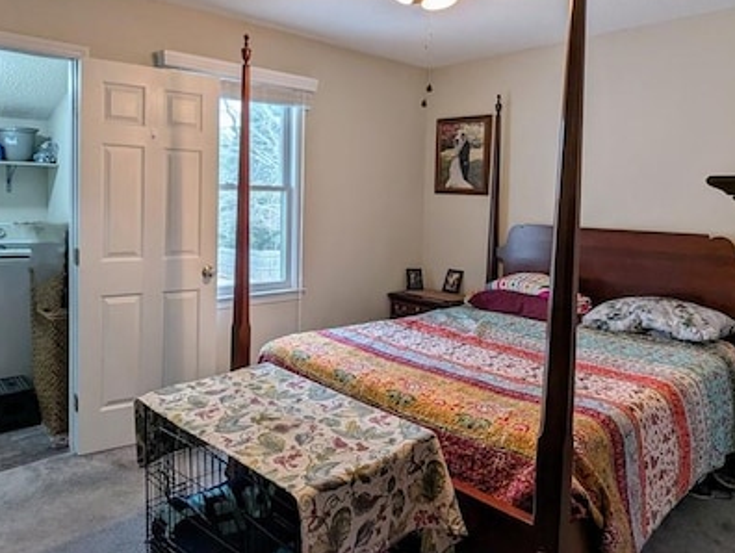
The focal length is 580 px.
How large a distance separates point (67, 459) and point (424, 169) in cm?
329

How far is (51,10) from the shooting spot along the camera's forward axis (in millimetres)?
2663

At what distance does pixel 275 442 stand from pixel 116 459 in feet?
5.29

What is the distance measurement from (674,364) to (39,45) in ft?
10.7

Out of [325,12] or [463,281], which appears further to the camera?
[463,281]

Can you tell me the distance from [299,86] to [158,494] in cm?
256

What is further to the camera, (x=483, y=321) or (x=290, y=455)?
(x=483, y=321)

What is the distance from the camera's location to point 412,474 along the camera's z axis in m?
1.81

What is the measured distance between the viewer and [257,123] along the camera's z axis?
383 cm

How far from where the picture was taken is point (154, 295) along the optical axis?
313cm

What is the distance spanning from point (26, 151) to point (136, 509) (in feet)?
8.76

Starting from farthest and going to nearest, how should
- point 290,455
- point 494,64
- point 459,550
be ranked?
point 494,64 → point 459,550 → point 290,455

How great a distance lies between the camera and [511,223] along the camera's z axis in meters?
4.30

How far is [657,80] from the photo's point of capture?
356cm

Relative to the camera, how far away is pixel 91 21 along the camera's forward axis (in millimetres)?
2806

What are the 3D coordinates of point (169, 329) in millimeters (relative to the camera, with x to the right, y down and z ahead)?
(-1125, 295, 3235)

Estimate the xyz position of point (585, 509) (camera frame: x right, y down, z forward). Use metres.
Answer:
(0.63, 0.68, 1.84)

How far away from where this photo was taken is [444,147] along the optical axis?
4.63 meters

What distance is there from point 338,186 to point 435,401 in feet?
7.80

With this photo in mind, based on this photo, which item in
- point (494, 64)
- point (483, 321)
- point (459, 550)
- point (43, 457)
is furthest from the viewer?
point (494, 64)

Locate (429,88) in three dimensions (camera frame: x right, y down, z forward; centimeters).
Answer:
(49, -154, 468)

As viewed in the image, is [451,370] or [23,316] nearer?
[451,370]

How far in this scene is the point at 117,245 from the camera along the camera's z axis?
2.96 m
